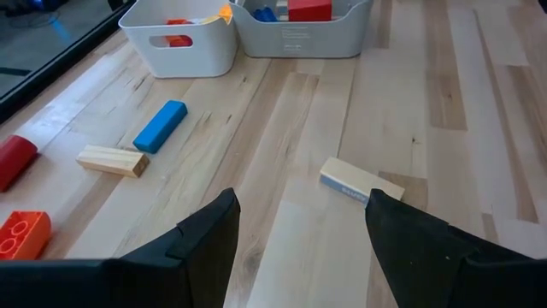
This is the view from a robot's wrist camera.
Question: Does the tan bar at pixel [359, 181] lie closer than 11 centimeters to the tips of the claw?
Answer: No.

